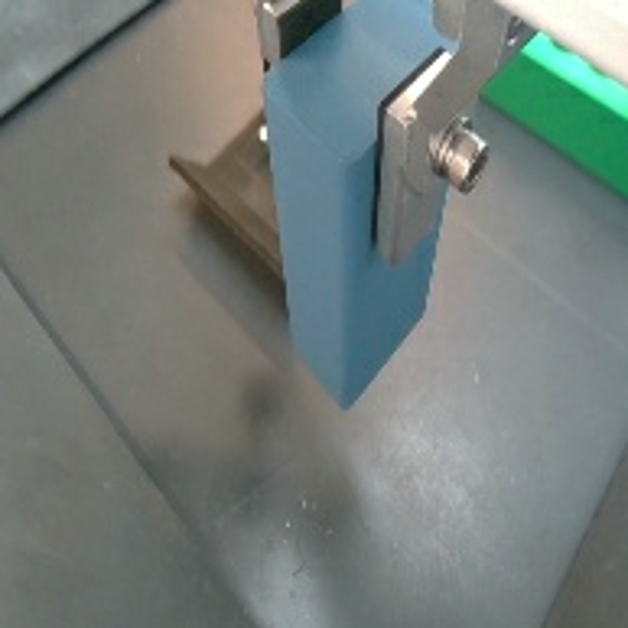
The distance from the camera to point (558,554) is 0.287m.
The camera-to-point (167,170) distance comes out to 0.414m.
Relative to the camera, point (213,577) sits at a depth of 0.280m.
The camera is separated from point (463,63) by 0.099m.
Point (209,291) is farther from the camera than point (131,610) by 0.120m.
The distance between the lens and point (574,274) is 0.355m.
